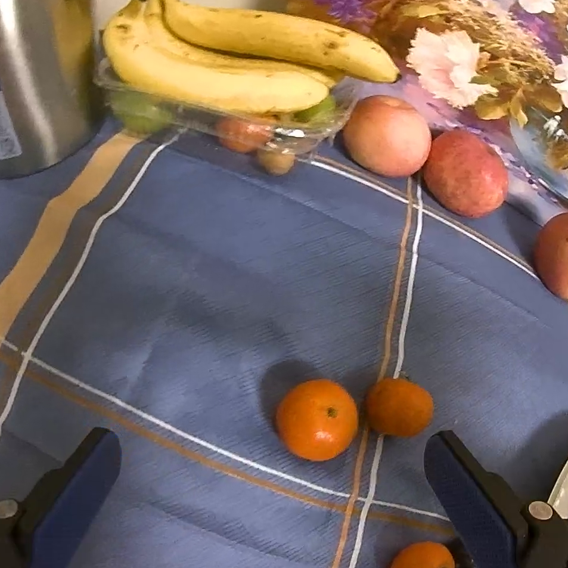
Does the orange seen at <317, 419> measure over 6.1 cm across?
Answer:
no
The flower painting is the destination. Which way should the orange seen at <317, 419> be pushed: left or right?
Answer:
right
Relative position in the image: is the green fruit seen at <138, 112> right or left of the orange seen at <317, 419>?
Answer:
left
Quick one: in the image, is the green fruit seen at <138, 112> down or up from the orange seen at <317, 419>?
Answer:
up
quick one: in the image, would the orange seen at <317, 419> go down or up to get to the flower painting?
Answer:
up
